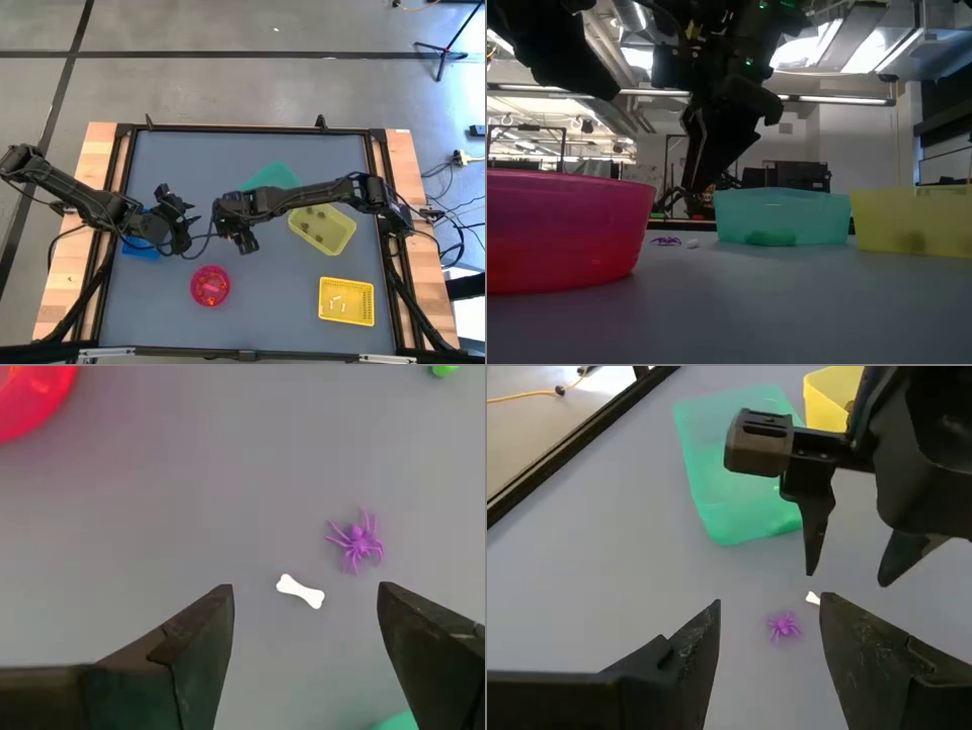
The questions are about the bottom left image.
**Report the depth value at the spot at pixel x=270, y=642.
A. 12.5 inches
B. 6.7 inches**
B

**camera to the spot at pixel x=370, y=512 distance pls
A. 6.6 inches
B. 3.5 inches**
A

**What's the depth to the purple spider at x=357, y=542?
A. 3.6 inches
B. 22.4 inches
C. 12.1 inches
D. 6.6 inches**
D

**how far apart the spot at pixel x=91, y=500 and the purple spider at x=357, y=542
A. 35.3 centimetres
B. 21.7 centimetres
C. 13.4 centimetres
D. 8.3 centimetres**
C

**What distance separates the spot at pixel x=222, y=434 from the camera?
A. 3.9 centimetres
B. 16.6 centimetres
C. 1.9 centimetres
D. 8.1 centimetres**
B

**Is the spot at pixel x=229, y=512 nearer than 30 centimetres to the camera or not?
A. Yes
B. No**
A

